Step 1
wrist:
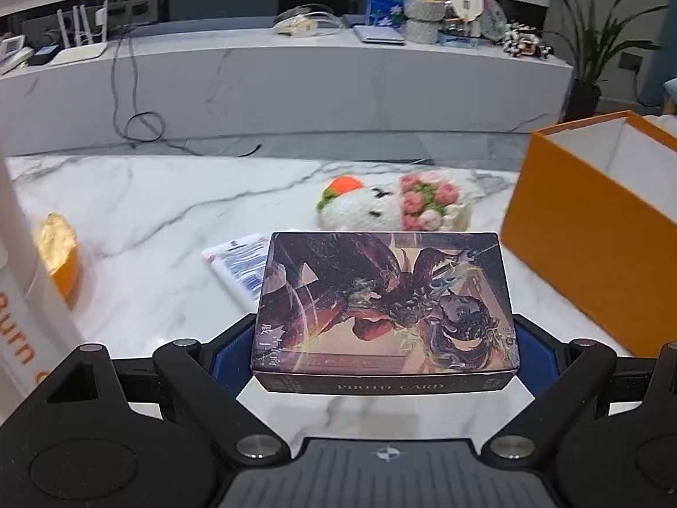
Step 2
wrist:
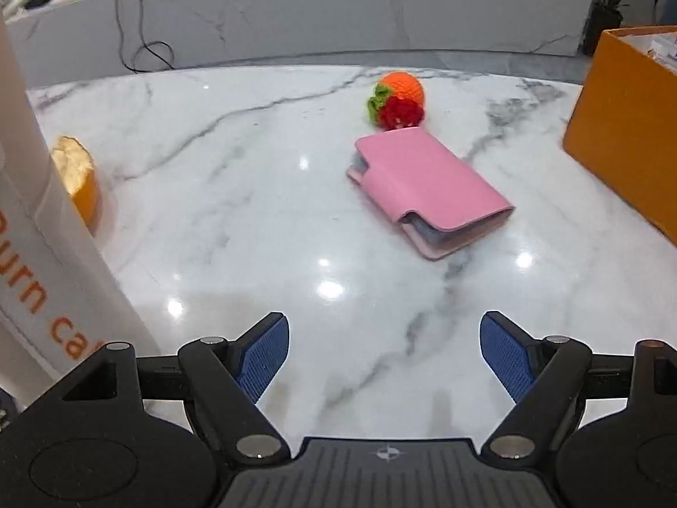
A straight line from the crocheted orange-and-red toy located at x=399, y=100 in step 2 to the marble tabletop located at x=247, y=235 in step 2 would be 15.4 centimeters long.
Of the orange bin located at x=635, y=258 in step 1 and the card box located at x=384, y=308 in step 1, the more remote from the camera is the orange bin.
